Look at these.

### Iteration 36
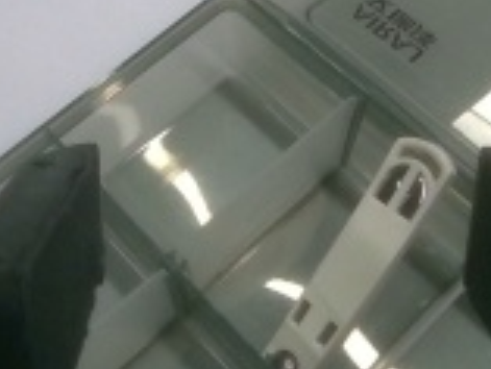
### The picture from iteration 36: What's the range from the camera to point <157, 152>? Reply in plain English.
Relative to the camera, point <157, 152> sits at a depth of 20.9 cm.

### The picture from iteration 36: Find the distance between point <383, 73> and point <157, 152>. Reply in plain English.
Going straight from point <383, 73> to point <157, 152> covers 7.4 cm.


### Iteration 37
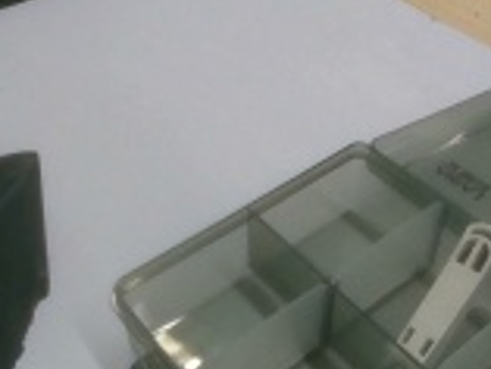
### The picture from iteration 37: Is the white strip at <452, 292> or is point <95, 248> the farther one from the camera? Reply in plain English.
For the white strip at <452, 292> versus point <95, 248>, the deeper object is point <95, 248>.

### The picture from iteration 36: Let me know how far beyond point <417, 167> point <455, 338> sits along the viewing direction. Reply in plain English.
The front-to-back separation from point <417, 167> back to point <455, 338> is 2.7 cm.

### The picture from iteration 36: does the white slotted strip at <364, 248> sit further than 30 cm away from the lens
No

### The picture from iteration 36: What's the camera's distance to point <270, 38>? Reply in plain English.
The distance from the camera to point <270, 38> is 19.4 cm.

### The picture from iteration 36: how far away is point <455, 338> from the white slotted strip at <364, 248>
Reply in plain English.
The distance of the white slotted strip at <364, 248> from point <455, 338> is about 4.5 cm.

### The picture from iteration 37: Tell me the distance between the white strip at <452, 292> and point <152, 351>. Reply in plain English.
The distance of the white strip at <452, 292> from point <152, 351> is about 11.2 cm.

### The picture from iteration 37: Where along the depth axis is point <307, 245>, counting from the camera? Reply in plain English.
Point <307, 245> appears at a camera distance of 31.5 cm.

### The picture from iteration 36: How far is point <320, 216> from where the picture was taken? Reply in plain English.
The distance between the lens and point <320, 216> is 20.1 cm.

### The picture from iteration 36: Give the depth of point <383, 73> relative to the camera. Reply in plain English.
The estimated depth of point <383, 73> from the camera is 21.1 cm.

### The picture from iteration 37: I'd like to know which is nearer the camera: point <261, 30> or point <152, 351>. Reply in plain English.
Out of point <261, 30> and point <152, 351>, closest to the camera is point <152, 351>.

